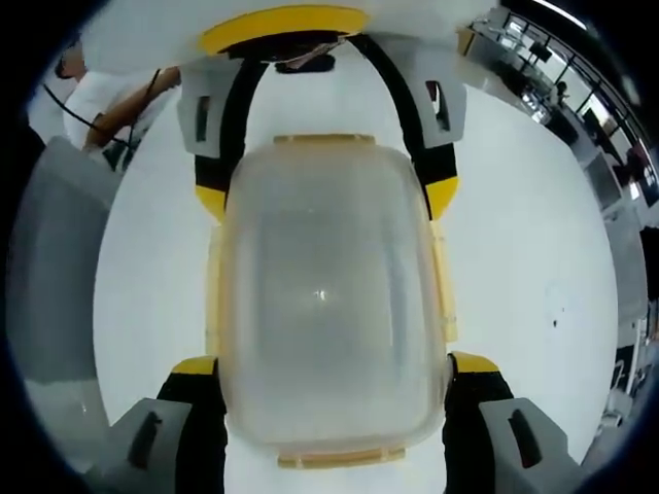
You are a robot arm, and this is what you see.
Q: Pixel [413, 224] — depth (inches)? A rough figure will do.
A: 7 inches
Q: Find the depth of pixel [158, 151]. Report lengths in inches. A rough figure will do.
A: 8 inches
Q: How far does the camera sit from pixel [163, 367] (inches)? A rough figure will do.
A: 5 inches
Q: How far is pixel [455, 341] from where the picture was taken (inches)? A rough figure will do.
A: 6 inches
Q: From the camera's point of view, is pixel [397, 320] more than 10 inches away? Return a boolean.
A: false
